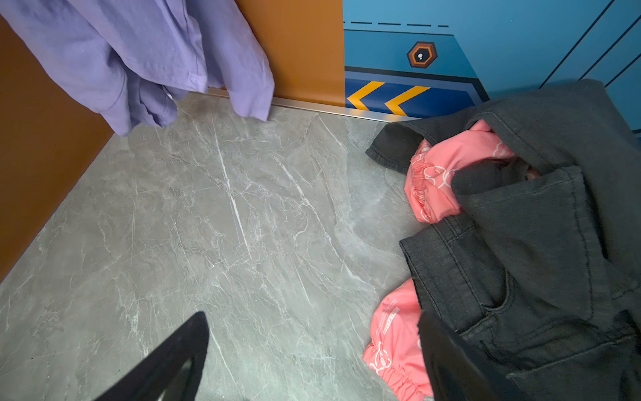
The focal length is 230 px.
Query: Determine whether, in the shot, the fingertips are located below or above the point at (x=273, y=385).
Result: above
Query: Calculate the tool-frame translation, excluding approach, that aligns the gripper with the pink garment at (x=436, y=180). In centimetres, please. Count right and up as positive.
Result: [17.8, -3.9]
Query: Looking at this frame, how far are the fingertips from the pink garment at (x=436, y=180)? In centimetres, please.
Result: 29.2
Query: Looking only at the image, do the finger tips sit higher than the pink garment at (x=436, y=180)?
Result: no
